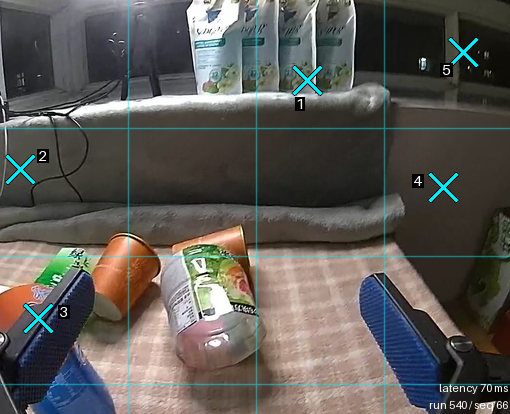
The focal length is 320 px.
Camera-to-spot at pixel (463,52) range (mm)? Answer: Roughly 1109 mm
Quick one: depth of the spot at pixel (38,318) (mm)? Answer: Roughly 72 mm
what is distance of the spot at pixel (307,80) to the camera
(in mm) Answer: Roughly 528 mm
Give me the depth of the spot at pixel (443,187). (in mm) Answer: Roughly 497 mm
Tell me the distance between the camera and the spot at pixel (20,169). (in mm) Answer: Roughly 439 mm
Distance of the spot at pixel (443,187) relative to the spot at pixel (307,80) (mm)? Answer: Roughly 305 mm
